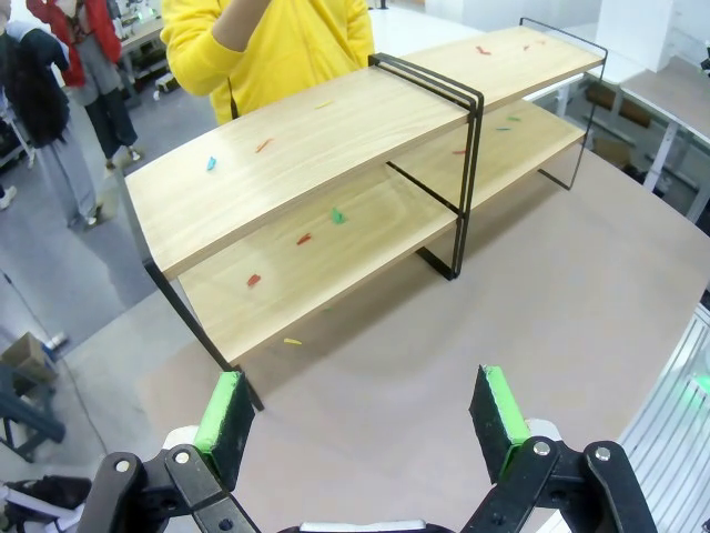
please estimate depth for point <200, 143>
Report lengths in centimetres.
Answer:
45.8
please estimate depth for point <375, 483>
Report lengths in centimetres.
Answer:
51.0
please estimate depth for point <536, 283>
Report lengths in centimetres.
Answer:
69.4
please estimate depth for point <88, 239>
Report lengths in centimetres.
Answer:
224.5
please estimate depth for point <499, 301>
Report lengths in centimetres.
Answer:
67.8
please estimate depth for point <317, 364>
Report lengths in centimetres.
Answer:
63.5
